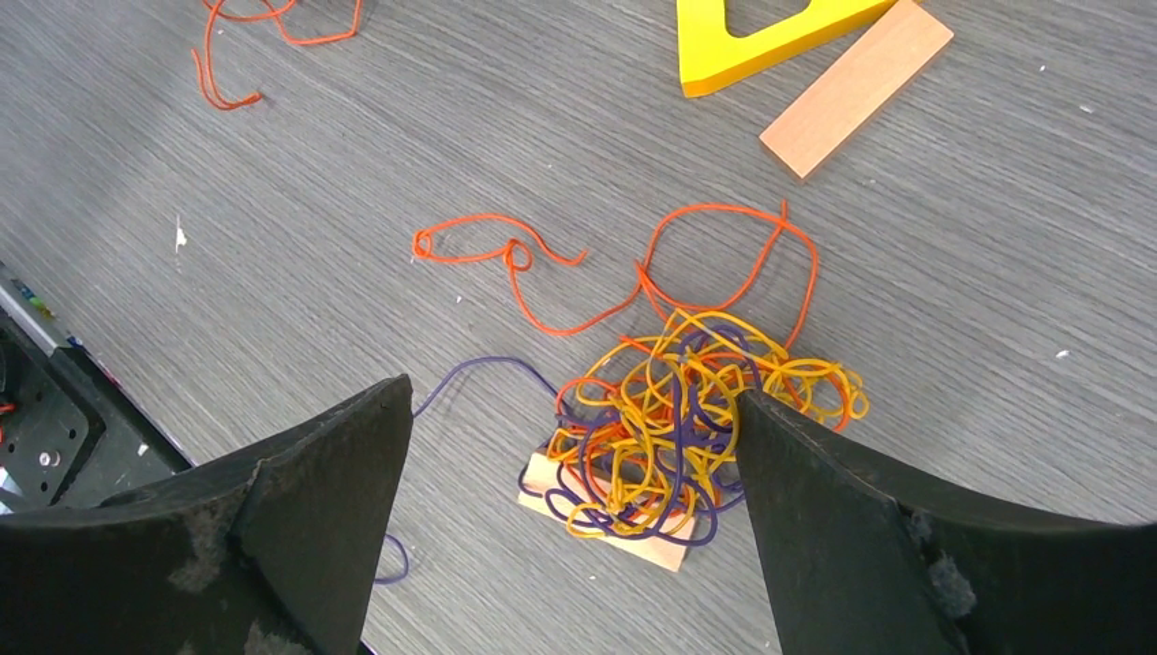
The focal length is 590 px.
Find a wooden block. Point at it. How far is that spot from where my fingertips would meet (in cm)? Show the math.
Where the fingertips would meet: at (569, 396), depth ≈ 14.9 cm
Wooden block: at (905, 40), depth ≈ 22.5 cm
Forward = object depth − fingertip depth = 22.5 − 14.9 = 7.6 cm
Right of the fingertips ≈ 12.8 cm
Down from the fingertips ≈ -12.8 cm
Total distance = √(forward² + right² + down²) = √(7.6² + 12.8² + (-12.8)²) = 19.6 cm
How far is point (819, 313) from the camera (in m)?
0.241
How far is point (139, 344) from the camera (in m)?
0.361
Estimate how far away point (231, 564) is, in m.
0.074
